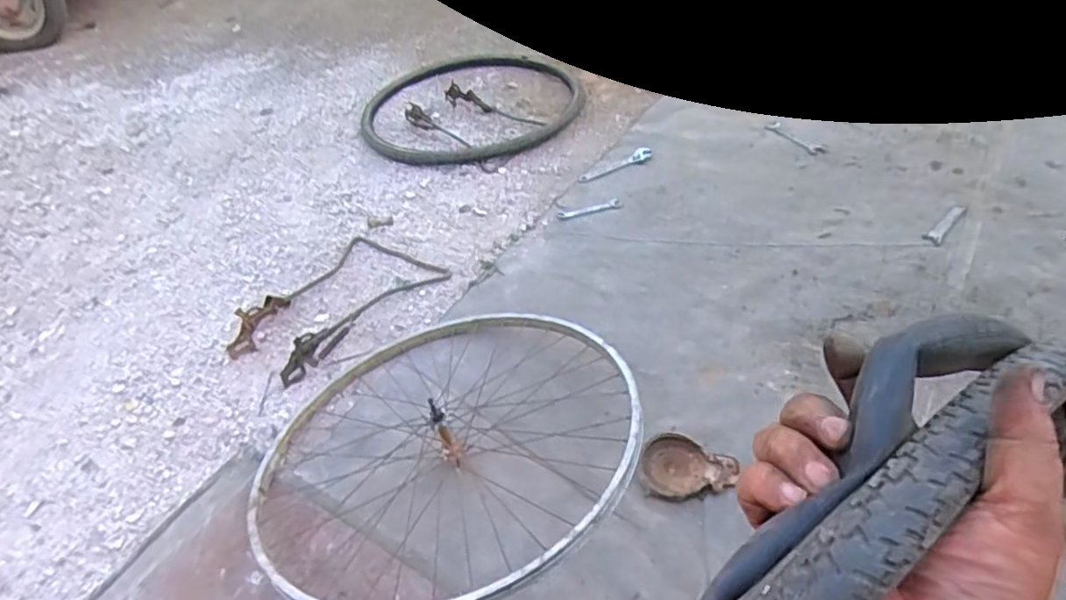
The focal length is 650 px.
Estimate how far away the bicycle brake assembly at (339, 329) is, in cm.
132.7
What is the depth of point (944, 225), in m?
1.30
